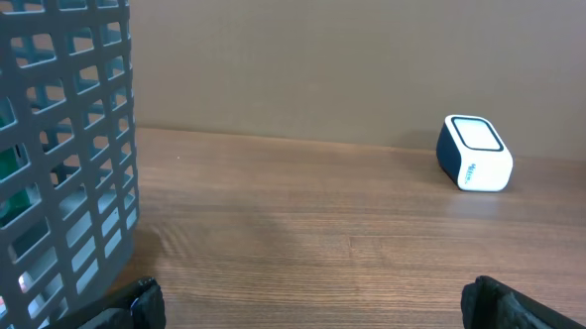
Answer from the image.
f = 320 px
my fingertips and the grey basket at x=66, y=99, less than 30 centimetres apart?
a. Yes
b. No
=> a
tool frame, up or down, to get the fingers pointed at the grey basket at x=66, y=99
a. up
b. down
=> a
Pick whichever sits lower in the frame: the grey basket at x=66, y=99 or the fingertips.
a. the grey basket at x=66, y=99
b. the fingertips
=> b
